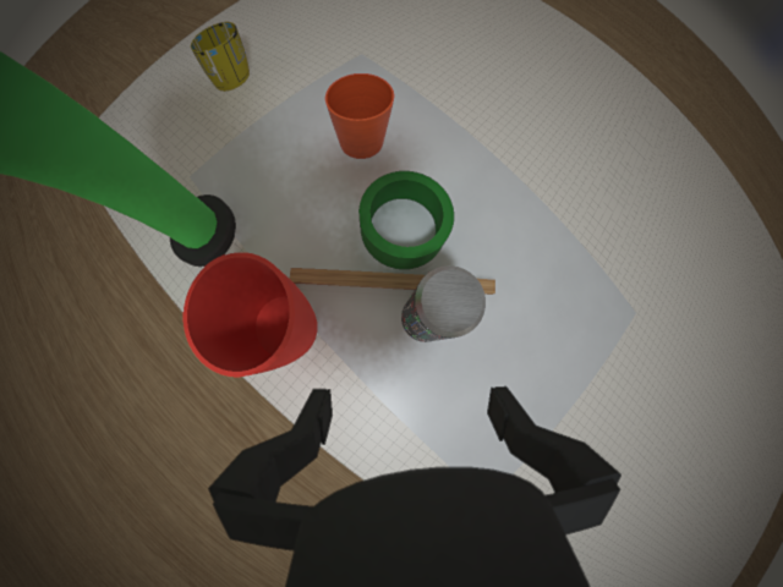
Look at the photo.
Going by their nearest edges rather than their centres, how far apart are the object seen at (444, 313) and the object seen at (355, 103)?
18 cm
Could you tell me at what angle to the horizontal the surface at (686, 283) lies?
0°
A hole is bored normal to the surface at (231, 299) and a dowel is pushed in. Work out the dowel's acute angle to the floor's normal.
87°
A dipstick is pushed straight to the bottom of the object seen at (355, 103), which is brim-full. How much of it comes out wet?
8 cm
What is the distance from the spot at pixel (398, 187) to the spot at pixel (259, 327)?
22 cm
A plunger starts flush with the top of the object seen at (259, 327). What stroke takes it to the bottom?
14 cm
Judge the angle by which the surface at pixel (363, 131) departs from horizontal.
84°
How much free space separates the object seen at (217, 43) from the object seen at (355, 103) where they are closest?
19 cm
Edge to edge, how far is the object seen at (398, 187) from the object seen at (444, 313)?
3 cm
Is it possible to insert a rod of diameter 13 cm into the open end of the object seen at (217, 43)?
no
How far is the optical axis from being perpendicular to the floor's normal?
80°
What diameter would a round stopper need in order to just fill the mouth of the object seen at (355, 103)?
7 cm
